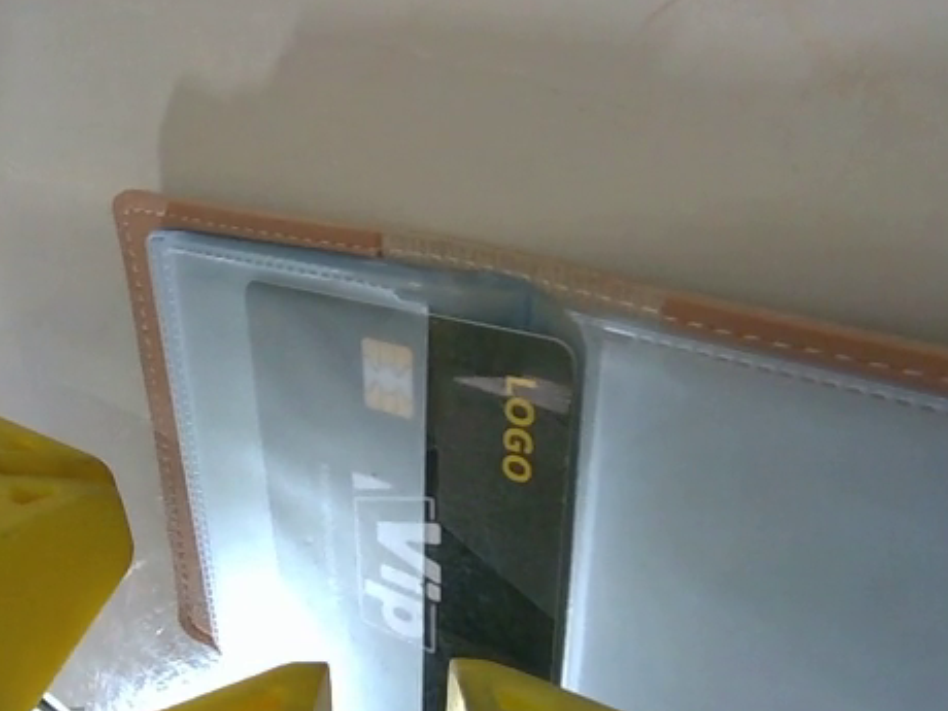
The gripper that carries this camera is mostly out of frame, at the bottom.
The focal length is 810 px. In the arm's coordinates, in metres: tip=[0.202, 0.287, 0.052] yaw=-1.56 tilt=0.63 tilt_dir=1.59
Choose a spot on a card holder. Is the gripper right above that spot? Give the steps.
Card holder: at (802, 588)
Where the gripper would land: (518, 568)
Gap right in the image ≈ 0.035 m
Gap up in the image ≈ 0.014 m (measured in the arm's xy plane; from this camera angle, the point appears below the landing spot)
Image right, in the arm's axes = (cos(yaw), sin(yaw)) = (cos(-1.56), sin(-1.56)) = (0.011, -1.000)
Image up, in the arm's axes = (-sin(yaw), cos(yaw)) = (1.000, 0.011)
Move = gap right * image right + gap up * image up = 0.035 * (0.011, -1.000) + 0.014 * (1.000, 0.011) = (0.014, -0.035) m
Goal = tip + move = (0.202, 0.287) + (0.014, -0.035) = (0.216, 0.252) m
Length of the move = sqrt(0.014^2 + (-0.035)^2) = 0.038 m
Lined up (within 0.02 m)? 0.038 >= 0.02, so no
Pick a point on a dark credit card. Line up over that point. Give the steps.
Dark credit card: at (417, 433)
Where the gripper would land: (518, 568)
Gap right in the image ≈ -0.018 m
Gap up in the image ≈ 0.016 m
Image right, in the arm's axes = (cos(yaw), sin(yaw)) = (cos(-1.56), sin(-1.56)) = (0.011, -1.000)
Image up, in the arm's axes = (-sin(yaw), cos(yaw)) = (1.000, 0.011)
Move = gap right * image right + gap up * image up = -0.018 * (0.011, -1.000) + 0.016 * (1.000, 0.011) = (0.016, 0.018) m
Goal = tip + move = (0.202, 0.287) + (0.016, 0.018) = (0.218, 0.305) m
Length of the move = sqrt(0.016^2 + 0.018^2) = 0.024 m
Already lined up (within 0.02 m)? 0.024 >= 0.02, so no
